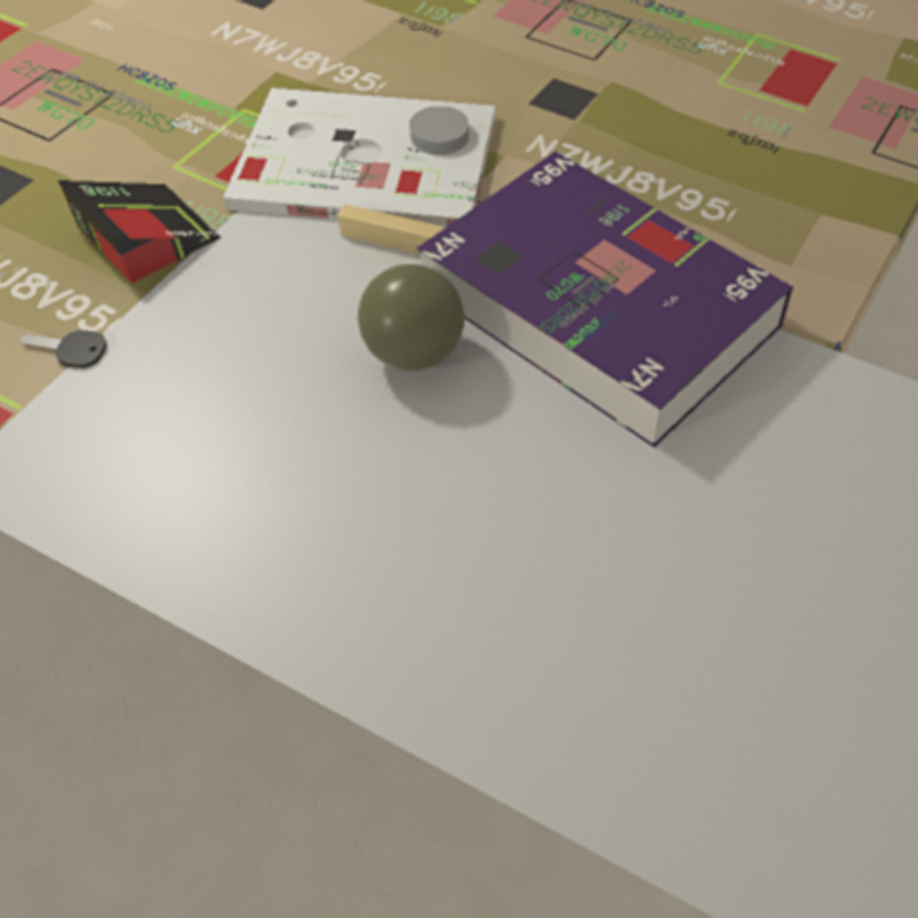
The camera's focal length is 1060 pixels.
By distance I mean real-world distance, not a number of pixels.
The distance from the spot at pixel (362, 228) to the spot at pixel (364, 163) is 3 inches.
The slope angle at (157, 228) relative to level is 30 degrees.
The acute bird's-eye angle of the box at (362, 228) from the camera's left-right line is 21 degrees.
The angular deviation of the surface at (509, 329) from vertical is 0 degrees.
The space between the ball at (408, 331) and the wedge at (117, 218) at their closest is 5 inches.
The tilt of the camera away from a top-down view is 37 degrees.
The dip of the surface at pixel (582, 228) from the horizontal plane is 0 degrees.
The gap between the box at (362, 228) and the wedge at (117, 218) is 3 inches.
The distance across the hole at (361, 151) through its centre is 1 inch.
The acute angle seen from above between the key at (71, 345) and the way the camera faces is 72 degrees.
